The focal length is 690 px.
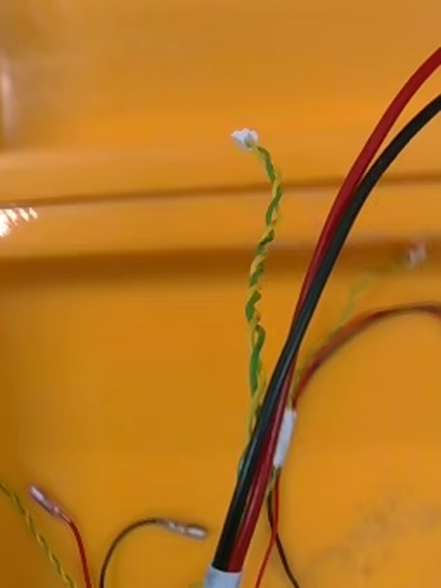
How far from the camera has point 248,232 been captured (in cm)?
20.7

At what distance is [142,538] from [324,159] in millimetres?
176

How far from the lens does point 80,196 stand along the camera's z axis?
0.21 m

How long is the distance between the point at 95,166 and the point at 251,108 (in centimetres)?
8.2

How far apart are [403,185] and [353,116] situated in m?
0.07

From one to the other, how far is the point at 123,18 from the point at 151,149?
0.280ft

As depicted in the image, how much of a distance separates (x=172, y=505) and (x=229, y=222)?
0.444ft

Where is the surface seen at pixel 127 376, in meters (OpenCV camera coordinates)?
(-0.038, 0.034, 0.279)

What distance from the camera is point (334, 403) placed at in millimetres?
273

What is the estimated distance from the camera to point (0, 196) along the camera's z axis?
0.21 metres

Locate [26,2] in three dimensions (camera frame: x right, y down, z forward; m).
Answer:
(-0.074, -0.110, 0.271)

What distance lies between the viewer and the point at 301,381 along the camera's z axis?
270mm

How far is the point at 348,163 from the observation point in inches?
8.02

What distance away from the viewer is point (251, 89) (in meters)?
0.27

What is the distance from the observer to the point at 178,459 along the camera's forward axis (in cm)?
28.0

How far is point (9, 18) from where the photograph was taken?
0.27 metres

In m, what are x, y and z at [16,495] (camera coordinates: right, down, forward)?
(-0.089, 0.088, 0.286)

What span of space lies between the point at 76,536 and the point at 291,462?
0.324 ft
